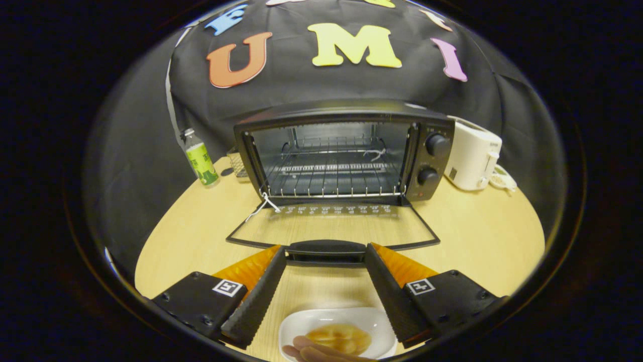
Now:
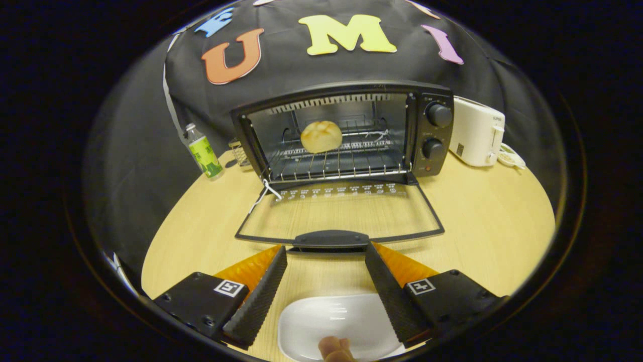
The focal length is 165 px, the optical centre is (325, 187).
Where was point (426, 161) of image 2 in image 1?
[420, 188]
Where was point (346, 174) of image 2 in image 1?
[344, 194]
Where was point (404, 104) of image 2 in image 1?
[406, 133]
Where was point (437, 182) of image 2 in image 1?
[428, 206]
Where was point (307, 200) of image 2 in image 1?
[304, 217]
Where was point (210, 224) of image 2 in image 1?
[207, 234]
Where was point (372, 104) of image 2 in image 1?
[372, 126]
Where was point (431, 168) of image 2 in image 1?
[423, 194]
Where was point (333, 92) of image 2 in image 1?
[338, 119]
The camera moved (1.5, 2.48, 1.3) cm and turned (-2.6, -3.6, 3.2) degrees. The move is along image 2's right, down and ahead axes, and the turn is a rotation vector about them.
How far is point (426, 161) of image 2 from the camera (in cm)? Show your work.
In image 1: (420, 188)
Lens distortion: too large to triangulate
Estimated depth ≈ 22.4 cm
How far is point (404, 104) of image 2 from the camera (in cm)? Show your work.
In image 1: (406, 133)
Lens distortion: too large to triangulate
Estimated depth ≈ 18.8 cm
